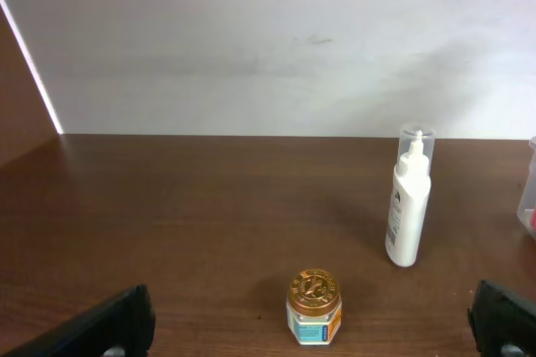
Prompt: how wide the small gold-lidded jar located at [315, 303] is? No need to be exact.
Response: About 0.04 m.

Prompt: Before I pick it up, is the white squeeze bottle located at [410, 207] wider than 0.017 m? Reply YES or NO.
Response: YES.

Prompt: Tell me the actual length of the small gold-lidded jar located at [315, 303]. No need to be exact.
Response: About 0.06 m.

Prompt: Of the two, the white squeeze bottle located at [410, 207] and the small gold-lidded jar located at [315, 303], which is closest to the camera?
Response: The small gold-lidded jar.

